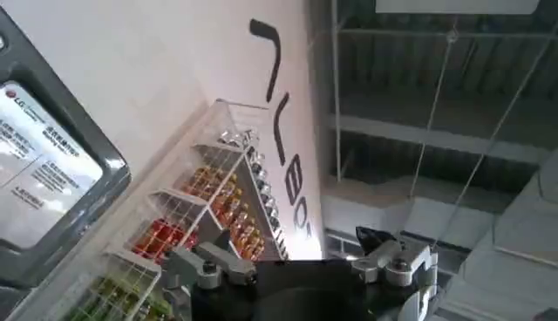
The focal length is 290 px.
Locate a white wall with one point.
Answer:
(130,79)

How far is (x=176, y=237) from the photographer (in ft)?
3.308
